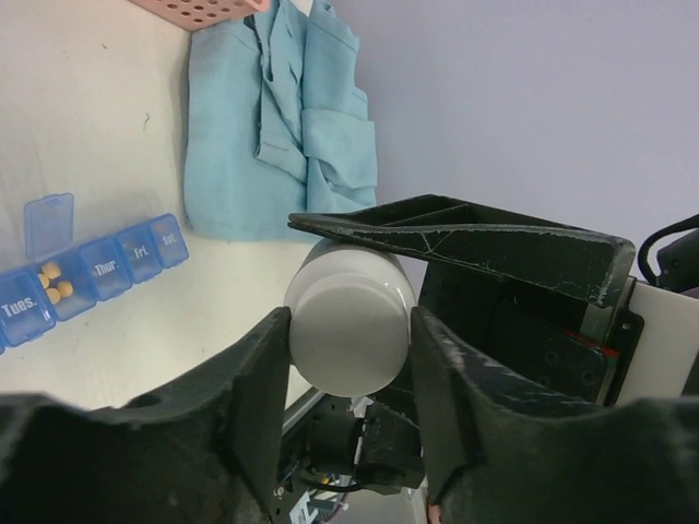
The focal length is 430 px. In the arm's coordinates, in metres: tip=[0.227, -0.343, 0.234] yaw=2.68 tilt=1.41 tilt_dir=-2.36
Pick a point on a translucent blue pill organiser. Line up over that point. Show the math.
Translucent blue pill organiser: pixel (69, 277)
Where the gripper would land: (4, 353)
Gap right in the picture ≈ 0.014 m
Gap up in the picture ≈ 0.046 m
Picture right, in the arm's axes = (cos(yaw), sin(yaw)) = (cos(2.68), sin(2.68)) = (-0.895, 0.445)
Picture up, in the arm's axes = (-sin(yaw), cos(yaw)) = (-0.445, -0.895)
Move = gap right × picture right + gap up × picture up = 0.014 × (-0.895, 0.445) + 0.046 × (-0.445, -0.895) = (-0.033, -0.035) m
New position = tip + move = (0.227, -0.343) + (-0.033, -0.035) = (0.194, -0.378) m
Distance to move = √((-0.033)² + (-0.035)²) = 0.048 m
Lined up before the move (within 0.02 m)? 0.048 ≥ 0.02, so no
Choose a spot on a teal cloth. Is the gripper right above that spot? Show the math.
Teal cloth: pixel (282, 141)
Where the gripper would land: (4, 353)
Gap right in the picture ≈ 0.208 m
Gap up in the picture ≈ 0.259 m
Picture right, in the arm's axes = (cos(yaw), sin(yaw)) = (cos(2.68), sin(2.68)) = (-0.895, 0.445)
Picture up, in the arm's axes = (-sin(yaw), cos(yaw)) = (-0.445, -0.895)
Move = gap right × picture right + gap up × picture up = 0.208 × (-0.895, 0.445) + 0.259 × (-0.445, -0.895) = (-0.301, -0.139) m
New position = tip + move = (0.227, -0.343) + (-0.301, -0.139) = (-0.074, -0.482) m
Distance to move = √((-0.301)² + (-0.139)²) = 0.332 m
Lined up (within 0.02 m)? 0.332 ≥ 0.02, so no
